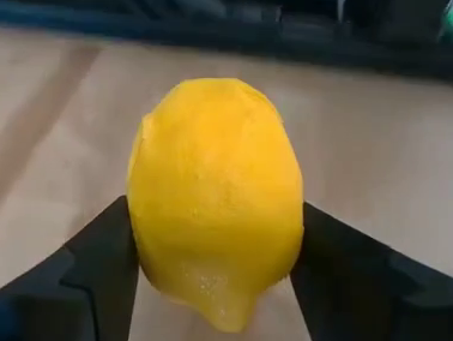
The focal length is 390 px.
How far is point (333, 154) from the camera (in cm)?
17.9
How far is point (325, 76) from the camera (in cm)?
21.6
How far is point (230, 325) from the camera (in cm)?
9.0
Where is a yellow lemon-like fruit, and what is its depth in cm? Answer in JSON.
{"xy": [216, 177], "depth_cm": 8.0}
